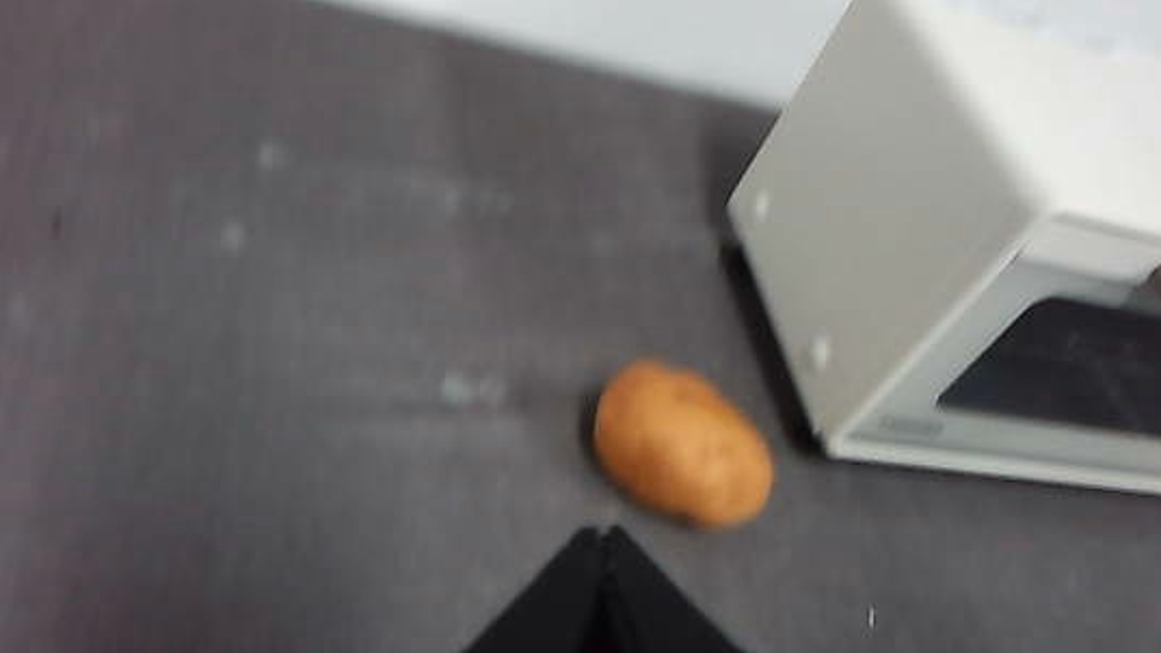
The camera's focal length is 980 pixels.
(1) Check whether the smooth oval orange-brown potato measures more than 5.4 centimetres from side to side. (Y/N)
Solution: Y
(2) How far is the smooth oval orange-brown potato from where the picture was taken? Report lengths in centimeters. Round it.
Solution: 45 centimetres
